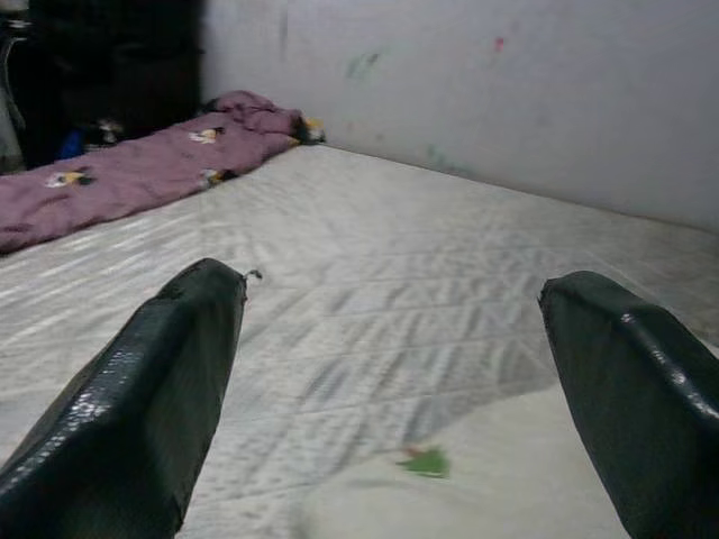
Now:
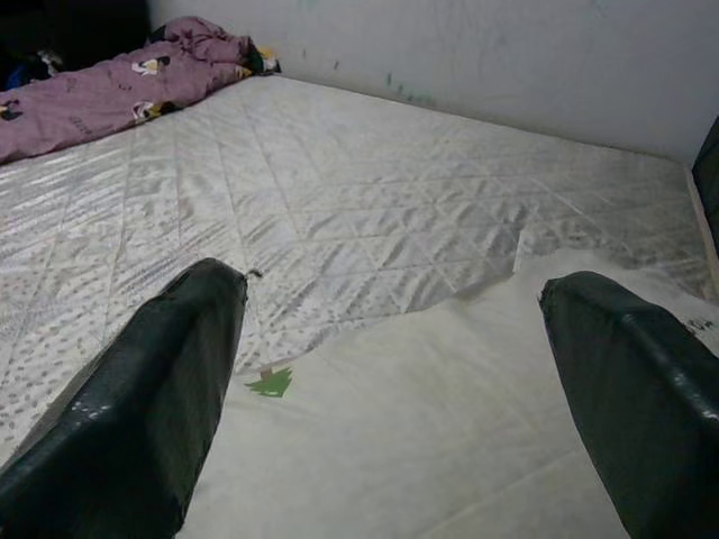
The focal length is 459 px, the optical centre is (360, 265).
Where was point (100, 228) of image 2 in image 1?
hidden
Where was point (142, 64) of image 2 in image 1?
[200, 134]
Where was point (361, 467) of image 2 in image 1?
out of view
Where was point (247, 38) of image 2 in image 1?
[298, 111]
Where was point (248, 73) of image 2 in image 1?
[297, 143]
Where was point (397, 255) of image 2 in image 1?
[474, 325]
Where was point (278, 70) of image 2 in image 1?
[323, 140]
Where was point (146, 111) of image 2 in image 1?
[209, 178]
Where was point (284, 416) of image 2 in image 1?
[457, 497]
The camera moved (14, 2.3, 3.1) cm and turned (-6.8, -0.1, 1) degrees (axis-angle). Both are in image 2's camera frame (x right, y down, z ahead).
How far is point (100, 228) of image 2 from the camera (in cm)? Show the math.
Same point in image 1: hidden, so can't triangulate
Estimated depth: about 78.4 cm
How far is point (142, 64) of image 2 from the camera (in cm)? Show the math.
Same point in image 1: (200, 134)
Lens distortion: small
Corrected for the turn = (200, 134) rotated by (6.8, 0.1, -1) degrees = (191, 76)
Parallax in x = 191 - 142 = 49 px
Pixels from centre = 191 - 360 = -169 px
Depth = (focal length * move right - pixels from centre * move ahead) / parallax = (459 * 14 - (-169) * 3.1) / 49 = (6426 - (-523.9)) / 49 = 6949.9 / 49 = 141.8 cm
